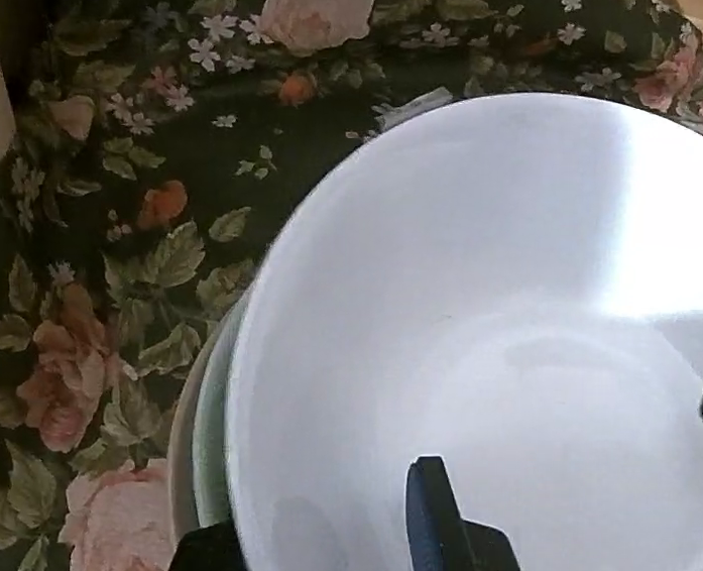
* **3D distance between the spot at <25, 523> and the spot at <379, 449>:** 0.13 m
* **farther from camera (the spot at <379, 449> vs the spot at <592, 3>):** The spot at <592, 3>
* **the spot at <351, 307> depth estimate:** 0.12 m
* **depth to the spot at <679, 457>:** 0.13 m
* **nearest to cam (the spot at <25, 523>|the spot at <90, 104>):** The spot at <25, 523>
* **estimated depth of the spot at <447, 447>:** 0.13 m
